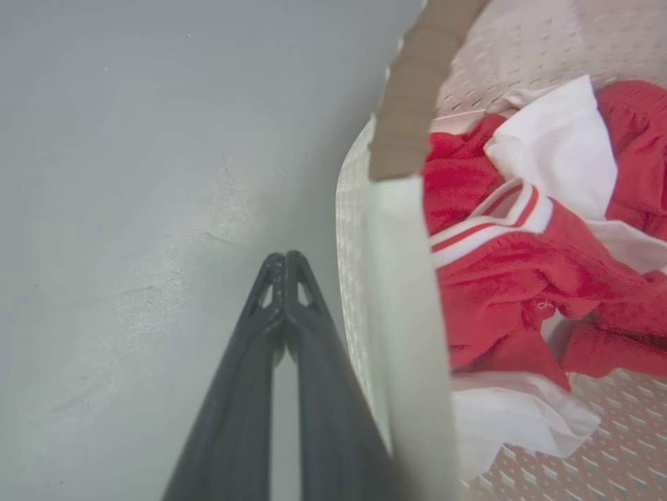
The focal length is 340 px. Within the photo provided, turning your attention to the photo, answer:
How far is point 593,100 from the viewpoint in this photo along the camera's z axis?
0.668 ft

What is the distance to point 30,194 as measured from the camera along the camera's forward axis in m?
0.21

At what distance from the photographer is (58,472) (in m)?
0.22

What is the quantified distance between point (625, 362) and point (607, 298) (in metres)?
0.09

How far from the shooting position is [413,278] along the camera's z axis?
7.3cm

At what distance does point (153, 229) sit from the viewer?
0.23m

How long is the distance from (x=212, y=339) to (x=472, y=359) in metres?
0.16

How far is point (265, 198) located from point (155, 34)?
140 millimetres

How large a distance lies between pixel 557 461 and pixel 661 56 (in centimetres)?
22.8

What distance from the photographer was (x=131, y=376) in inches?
8.76

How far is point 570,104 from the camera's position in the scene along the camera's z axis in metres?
0.20

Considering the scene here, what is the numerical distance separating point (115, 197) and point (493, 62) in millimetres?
242

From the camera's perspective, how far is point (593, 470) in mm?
199

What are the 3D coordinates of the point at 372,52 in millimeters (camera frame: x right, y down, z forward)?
(28, -139, 237)

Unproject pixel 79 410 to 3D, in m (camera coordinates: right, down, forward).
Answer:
(-0.178, 0.113, 0.219)

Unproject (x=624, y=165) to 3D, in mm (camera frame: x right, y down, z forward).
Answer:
(170, -50, 209)

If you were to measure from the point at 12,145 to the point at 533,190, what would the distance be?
1.098 feet

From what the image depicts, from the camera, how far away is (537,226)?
0.18 metres
